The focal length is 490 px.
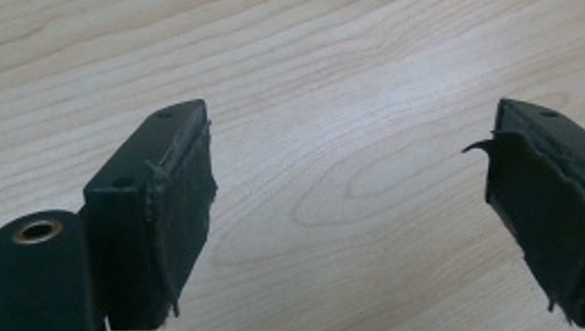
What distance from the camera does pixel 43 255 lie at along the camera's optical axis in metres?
0.069

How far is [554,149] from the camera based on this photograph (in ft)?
0.276

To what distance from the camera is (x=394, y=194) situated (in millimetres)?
176

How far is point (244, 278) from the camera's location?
0.163 m

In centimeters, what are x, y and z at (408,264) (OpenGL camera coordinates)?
(3.9, -3.3, -16.4)

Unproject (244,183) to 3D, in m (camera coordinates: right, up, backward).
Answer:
(-0.017, -0.006, -0.179)

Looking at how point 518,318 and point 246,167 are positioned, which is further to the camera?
point 246,167

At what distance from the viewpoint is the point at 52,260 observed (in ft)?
0.224

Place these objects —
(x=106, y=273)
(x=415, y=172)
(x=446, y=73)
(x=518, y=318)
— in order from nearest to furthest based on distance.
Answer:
(x=106, y=273) → (x=518, y=318) → (x=415, y=172) → (x=446, y=73)

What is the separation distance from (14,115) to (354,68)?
0.136 meters

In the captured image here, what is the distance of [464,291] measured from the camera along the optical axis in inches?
6.28

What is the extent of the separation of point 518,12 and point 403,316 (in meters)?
0.152

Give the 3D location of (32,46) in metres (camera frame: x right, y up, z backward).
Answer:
(-0.111, 0.051, -0.211)

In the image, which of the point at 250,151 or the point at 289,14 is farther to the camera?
the point at 289,14

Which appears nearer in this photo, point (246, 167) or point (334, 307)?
point (334, 307)

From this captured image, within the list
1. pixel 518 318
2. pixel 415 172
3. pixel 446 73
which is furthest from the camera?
pixel 446 73

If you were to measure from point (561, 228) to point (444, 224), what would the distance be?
0.297 ft

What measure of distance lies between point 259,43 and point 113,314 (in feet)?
0.494

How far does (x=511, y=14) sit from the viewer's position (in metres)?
0.218

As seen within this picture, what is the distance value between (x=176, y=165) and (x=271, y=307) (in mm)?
85

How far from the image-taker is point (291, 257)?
0.166m

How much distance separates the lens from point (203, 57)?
20.7 centimetres

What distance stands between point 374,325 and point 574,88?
0.432 ft
